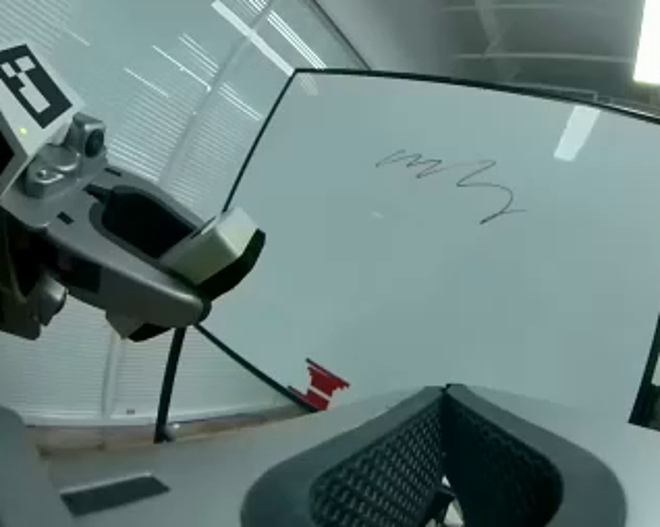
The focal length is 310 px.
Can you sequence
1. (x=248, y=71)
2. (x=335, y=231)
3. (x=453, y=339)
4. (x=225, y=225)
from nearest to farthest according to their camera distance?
1. (x=225, y=225)
2. (x=453, y=339)
3. (x=335, y=231)
4. (x=248, y=71)

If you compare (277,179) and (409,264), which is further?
(277,179)

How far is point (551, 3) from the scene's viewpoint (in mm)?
1412

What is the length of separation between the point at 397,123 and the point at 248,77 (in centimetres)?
99.4

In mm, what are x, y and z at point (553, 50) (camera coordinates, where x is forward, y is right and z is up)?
(1794, 1728, 1818)

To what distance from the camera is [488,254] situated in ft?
1.864

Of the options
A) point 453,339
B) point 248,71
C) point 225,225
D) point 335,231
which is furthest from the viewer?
point 248,71

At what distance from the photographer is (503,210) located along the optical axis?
56.7 cm

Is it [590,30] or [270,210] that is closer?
[270,210]

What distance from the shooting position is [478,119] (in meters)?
0.623

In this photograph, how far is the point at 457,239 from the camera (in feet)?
1.989

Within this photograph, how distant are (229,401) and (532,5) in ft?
10.466

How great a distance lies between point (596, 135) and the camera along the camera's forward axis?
1.515 ft

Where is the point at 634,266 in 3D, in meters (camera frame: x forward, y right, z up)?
(0.404, 0.554, -0.025)

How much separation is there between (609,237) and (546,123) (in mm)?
297

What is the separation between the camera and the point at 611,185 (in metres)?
0.433

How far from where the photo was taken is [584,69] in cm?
174.2

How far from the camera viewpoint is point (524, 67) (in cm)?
218.9

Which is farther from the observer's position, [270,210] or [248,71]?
[248,71]

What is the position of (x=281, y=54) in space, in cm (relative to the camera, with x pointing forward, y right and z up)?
(144.7, -31.0, 100.8)

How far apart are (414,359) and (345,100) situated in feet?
2.326

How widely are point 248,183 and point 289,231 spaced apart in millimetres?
244

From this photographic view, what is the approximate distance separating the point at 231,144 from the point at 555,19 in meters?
2.437
